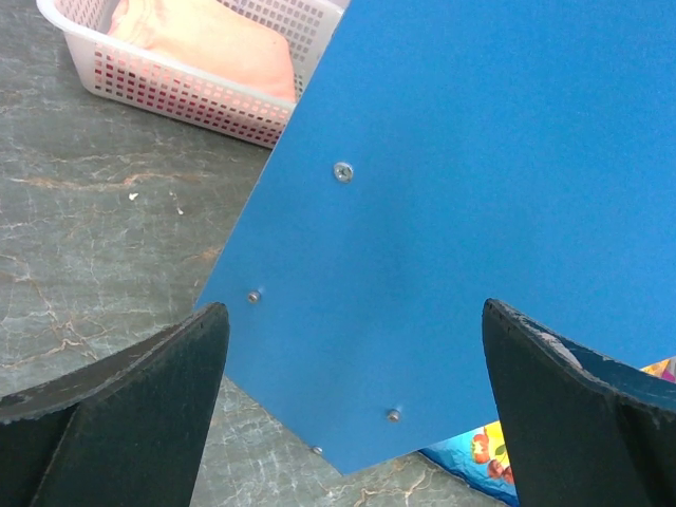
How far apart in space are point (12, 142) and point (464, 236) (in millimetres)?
449

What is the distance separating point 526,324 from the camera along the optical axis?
0.114 m

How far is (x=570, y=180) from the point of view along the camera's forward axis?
169mm

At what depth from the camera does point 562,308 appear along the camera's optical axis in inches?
7.94

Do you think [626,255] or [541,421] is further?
[626,255]

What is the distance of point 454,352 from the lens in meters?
0.253

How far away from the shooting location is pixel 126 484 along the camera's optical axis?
0.280 feet

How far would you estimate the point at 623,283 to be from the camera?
0.180 meters

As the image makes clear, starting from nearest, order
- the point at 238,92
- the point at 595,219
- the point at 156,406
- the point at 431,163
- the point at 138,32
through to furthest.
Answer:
1. the point at 156,406
2. the point at 595,219
3. the point at 431,163
4. the point at 238,92
5. the point at 138,32

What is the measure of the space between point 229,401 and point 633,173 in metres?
0.361

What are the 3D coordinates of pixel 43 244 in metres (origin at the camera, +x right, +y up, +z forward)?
(-0.258, 0.008, 0.410)

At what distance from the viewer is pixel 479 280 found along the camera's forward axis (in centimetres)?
21.7

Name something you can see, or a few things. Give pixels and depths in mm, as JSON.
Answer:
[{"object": "blue side panel", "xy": [538, 158], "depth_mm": 171}]

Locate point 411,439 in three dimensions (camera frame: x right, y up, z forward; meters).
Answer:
(0.053, -0.135, 0.327)

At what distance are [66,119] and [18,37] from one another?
120 mm

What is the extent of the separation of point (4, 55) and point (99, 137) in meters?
0.130

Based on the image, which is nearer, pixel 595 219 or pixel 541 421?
pixel 541 421

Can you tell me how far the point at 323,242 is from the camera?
0.845 ft
